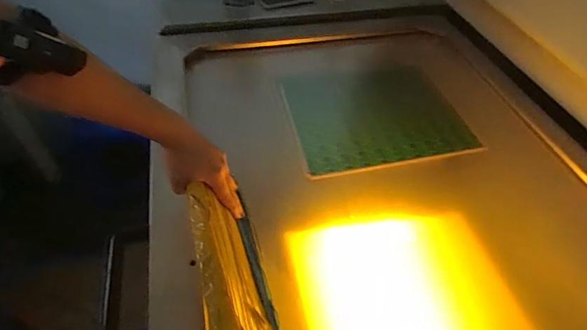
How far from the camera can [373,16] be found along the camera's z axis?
1.164m

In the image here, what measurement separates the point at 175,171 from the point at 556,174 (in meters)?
0.787

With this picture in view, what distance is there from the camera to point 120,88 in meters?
0.526

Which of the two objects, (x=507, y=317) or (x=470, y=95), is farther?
(x=470, y=95)

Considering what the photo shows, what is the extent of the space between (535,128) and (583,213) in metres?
0.216

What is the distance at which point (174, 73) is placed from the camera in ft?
3.346

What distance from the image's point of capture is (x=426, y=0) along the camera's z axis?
4.263ft

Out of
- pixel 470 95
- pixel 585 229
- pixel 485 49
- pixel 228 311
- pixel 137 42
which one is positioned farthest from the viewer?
pixel 137 42

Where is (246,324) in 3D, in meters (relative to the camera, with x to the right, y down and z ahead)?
(-0.055, 0.195, 0.489)

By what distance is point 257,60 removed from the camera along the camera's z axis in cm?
107.8

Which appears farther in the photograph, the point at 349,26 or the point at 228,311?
the point at 349,26

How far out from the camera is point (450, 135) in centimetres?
83.2

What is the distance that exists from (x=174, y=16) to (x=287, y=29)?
45.8 centimetres

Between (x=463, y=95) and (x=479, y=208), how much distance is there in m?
0.302

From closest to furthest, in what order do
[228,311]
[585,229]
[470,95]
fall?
[228,311] → [585,229] → [470,95]

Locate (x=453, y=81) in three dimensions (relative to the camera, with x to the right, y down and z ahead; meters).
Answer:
(0.436, -0.229, 1.012)

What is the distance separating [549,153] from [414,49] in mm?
497

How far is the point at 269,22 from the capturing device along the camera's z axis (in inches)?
44.73

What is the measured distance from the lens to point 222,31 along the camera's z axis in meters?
1.118

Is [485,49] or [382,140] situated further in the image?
[485,49]

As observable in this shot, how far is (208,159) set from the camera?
616 mm

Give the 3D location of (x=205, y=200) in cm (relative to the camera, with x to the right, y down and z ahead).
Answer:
(-12.7, 5.2, 59.4)

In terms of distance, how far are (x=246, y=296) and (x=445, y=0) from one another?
1.194 m
